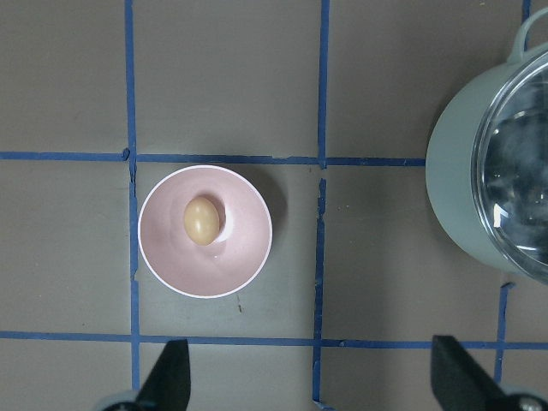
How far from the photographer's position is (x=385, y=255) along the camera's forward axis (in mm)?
510

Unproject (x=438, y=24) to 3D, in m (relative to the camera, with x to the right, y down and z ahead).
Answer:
(0.195, -0.219, 0.480)

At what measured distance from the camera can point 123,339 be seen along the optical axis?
52.7 cm

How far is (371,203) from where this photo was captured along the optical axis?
0.503 metres

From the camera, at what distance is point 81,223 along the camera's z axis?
512mm

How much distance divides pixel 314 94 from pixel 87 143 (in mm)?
292

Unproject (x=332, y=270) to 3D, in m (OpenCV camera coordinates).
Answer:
(0.071, 0.085, 0.513)

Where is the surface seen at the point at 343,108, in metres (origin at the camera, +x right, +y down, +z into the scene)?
(0.082, -0.120, 0.492)

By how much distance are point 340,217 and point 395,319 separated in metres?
0.153

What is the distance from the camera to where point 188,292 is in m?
0.452

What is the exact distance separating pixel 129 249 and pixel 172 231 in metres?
0.070

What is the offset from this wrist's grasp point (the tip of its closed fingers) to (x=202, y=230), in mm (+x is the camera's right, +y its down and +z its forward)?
(-101, -27, 311)

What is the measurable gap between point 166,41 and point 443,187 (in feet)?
1.221

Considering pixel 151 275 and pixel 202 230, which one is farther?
pixel 151 275

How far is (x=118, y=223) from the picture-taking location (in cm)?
51.1

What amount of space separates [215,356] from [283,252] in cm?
16.8

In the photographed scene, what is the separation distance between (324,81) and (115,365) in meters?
0.461

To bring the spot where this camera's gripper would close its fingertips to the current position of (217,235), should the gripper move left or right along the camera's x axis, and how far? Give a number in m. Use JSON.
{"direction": "left", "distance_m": 0.086}

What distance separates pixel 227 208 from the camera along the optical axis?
0.500 m

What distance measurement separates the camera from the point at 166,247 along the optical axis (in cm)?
48.1

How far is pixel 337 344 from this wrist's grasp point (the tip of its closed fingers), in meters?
0.389

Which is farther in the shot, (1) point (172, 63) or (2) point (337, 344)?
(2) point (337, 344)

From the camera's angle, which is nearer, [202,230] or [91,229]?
[202,230]

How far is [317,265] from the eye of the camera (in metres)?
0.512

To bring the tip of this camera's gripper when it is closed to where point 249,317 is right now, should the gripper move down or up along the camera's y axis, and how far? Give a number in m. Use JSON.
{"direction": "down", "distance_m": 0.090}
